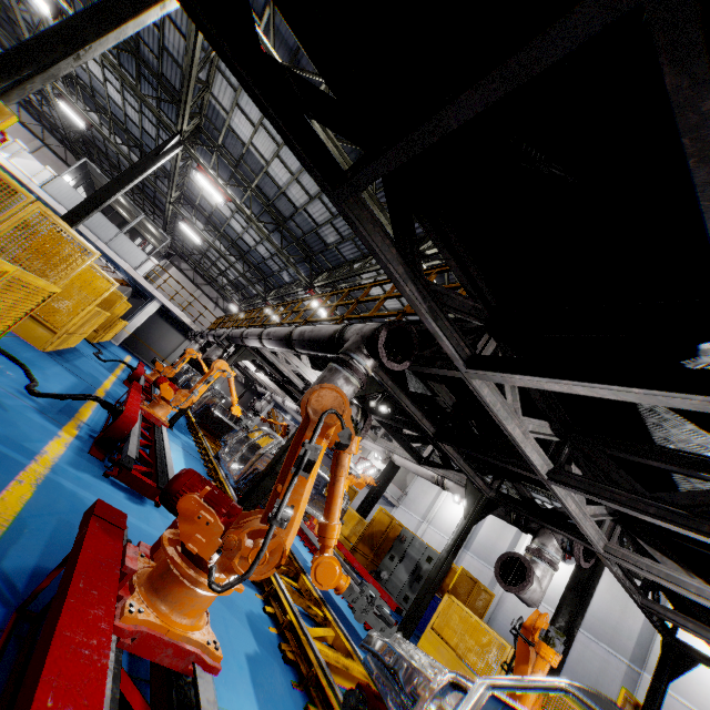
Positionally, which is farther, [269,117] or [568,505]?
[568,505]

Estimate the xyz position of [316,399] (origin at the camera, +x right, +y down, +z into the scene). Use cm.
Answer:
(-30, 36, 282)

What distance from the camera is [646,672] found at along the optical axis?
56.0 ft

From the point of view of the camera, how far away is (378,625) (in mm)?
2854

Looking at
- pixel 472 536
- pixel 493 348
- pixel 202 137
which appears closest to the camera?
pixel 493 348

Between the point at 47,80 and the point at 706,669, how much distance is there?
3039 centimetres

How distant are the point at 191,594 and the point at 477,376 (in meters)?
2.88

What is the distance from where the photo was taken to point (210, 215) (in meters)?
21.0

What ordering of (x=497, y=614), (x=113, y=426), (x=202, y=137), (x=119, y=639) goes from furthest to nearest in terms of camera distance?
(x=497, y=614) → (x=202, y=137) → (x=113, y=426) → (x=119, y=639)

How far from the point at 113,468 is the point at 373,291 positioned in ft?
40.6

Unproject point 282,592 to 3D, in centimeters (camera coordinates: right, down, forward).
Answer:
(-102, 335, 500)

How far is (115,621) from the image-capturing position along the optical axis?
2.07 m

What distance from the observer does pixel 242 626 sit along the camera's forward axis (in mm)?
3986

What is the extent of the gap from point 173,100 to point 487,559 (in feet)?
105

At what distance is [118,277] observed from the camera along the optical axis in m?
32.0

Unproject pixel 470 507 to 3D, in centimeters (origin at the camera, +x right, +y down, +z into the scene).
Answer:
(222, 292, 679)

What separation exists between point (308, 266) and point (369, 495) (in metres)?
11.2

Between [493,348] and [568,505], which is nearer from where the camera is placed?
[493,348]

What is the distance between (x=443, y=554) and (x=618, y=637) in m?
20.5

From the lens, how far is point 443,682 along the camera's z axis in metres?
2.87

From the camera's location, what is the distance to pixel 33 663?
4.74ft

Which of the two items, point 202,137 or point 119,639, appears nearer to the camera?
point 119,639

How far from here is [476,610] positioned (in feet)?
33.8
